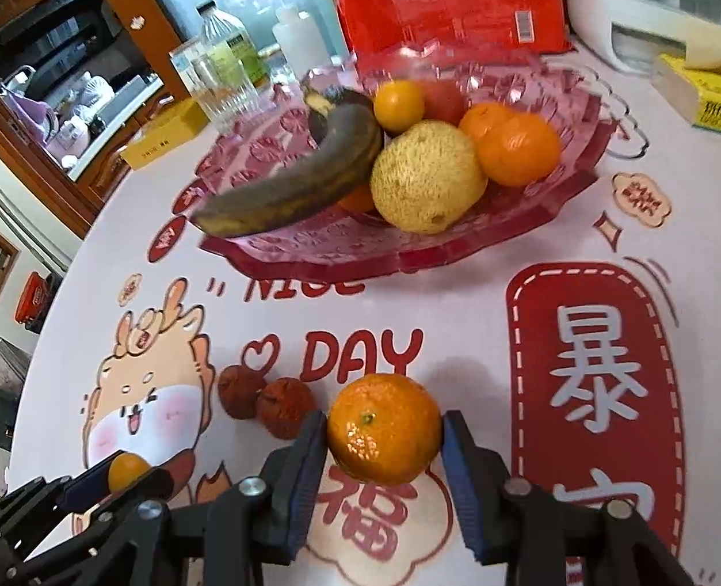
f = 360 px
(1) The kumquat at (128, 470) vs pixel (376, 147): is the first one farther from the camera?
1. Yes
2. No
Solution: 2.
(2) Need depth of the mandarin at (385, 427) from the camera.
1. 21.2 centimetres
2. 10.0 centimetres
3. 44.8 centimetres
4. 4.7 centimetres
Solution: 2.
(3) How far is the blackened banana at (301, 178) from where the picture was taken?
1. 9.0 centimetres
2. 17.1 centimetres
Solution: 2.
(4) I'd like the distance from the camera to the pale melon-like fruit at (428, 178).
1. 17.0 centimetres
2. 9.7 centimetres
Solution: 1.
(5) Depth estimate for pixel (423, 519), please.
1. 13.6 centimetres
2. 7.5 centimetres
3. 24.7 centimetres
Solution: 1.
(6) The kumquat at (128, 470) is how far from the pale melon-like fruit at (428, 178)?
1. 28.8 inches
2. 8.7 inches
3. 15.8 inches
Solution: 2.
